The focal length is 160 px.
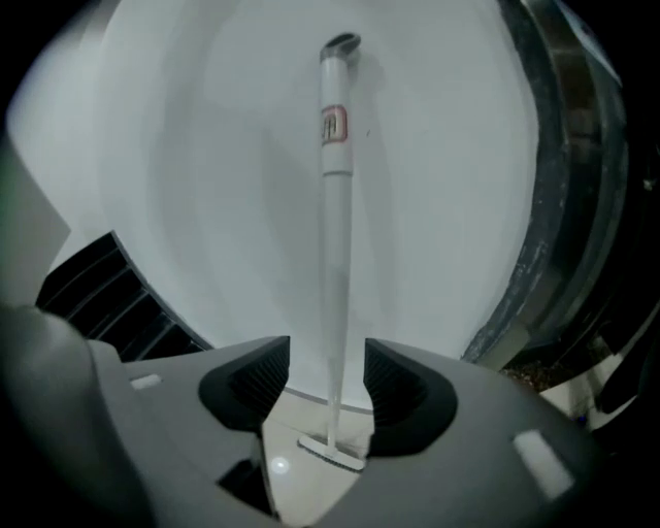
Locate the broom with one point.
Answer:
[334, 206]

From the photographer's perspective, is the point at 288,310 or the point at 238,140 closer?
the point at 238,140

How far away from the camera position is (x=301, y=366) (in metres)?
0.335

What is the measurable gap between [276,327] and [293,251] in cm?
17.4

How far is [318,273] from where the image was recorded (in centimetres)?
19.4

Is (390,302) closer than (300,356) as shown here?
Yes

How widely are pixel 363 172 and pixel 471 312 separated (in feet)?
0.710

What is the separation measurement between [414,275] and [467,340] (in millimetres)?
156

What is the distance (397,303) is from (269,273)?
17.9 centimetres

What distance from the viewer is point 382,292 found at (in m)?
0.182

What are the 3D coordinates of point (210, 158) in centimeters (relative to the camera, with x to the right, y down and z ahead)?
(-16.1, -14.2, 15.5)

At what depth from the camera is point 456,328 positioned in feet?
0.570

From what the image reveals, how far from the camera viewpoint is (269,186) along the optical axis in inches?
6.20

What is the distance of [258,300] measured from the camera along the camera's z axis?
256mm

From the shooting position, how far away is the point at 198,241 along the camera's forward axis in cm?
23.8

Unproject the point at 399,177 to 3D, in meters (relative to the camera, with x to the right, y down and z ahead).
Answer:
(0.062, -0.076, 0.122)

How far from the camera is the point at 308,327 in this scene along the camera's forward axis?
0.250 metres

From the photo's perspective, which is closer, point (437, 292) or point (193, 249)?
point (437, 292)
